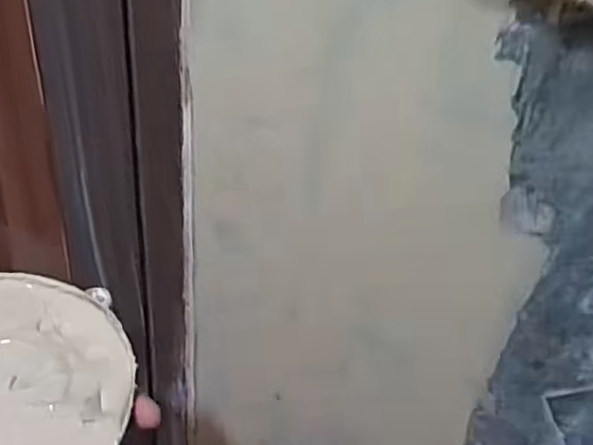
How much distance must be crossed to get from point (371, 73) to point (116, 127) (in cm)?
17.4

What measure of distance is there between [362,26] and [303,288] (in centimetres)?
17.9

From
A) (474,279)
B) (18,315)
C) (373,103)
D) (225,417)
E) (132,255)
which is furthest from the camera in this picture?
(225,417)

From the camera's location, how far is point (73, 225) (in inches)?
19.85

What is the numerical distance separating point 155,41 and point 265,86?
0.072m

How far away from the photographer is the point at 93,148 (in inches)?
18.06

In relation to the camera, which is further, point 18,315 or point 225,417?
point 225,417

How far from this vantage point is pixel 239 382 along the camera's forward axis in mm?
532

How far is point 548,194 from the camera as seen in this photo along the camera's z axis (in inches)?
15.28

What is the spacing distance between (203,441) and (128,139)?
29.0cm

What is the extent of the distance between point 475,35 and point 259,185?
0.467 feet

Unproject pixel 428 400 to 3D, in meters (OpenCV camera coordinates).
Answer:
(0.087, 0.124, 0.487)

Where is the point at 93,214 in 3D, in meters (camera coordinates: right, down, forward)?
(-0.153, -0.007, 0.493)

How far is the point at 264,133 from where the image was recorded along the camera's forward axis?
410 millimetres

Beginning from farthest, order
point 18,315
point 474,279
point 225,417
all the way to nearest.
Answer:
point 225,417
point 474,279
point 18,315

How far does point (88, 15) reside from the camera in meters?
0.406

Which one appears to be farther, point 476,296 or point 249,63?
point 476,296

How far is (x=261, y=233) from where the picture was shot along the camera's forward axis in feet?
1.466

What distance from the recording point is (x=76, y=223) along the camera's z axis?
502 millimetres

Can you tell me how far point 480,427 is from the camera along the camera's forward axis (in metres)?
0.487

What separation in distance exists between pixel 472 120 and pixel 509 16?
0.169 ft

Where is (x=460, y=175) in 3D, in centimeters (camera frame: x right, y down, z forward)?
(8.3, -2.3, 39.3)
